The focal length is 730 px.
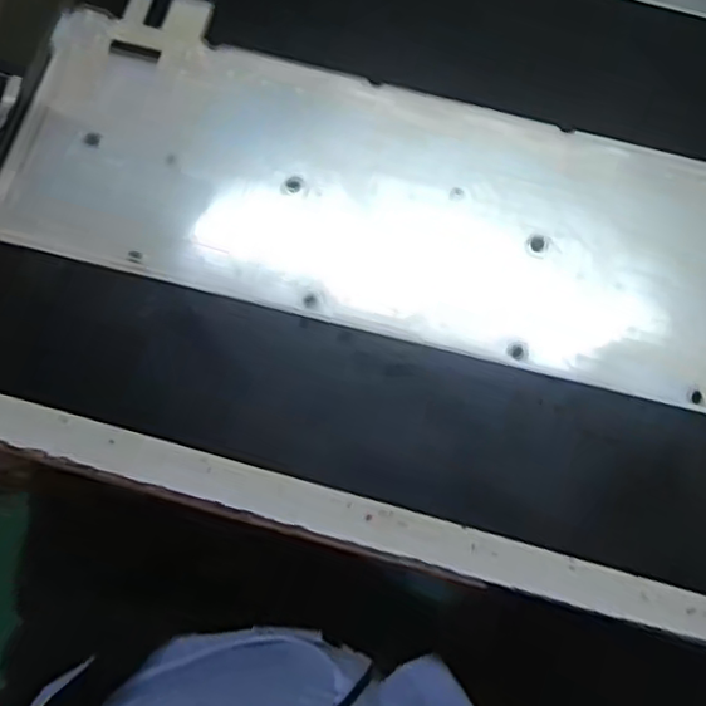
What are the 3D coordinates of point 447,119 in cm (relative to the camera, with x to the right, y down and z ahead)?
(5.0, -12.1, 35.7)

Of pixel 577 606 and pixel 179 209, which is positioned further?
pixel 179 209

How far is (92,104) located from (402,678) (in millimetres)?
390

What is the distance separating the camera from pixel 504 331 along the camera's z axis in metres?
0.343

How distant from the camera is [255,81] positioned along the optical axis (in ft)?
1.218

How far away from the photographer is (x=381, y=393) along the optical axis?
1.148 feet

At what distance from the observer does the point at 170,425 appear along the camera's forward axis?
36.0 cm

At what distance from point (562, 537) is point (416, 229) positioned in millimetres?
156

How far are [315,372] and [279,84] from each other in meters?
0.150

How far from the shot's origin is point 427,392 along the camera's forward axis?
0.346 metres

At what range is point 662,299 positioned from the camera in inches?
13.27

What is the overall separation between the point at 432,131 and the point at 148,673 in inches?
14.91

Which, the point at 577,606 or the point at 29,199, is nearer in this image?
the point at 577,606

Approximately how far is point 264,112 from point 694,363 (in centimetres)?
24.7

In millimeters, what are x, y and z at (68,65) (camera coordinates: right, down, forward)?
(-148, -154, 385)

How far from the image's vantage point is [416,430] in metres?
0.347

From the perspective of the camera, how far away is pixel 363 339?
1.156 ft

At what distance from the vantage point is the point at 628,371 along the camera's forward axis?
33.5 centimetres

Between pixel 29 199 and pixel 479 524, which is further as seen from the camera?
pixel 29 199

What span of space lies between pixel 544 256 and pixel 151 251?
193 mm

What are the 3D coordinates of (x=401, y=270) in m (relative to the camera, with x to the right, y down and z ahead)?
(0.025, -0.042, 0.353)
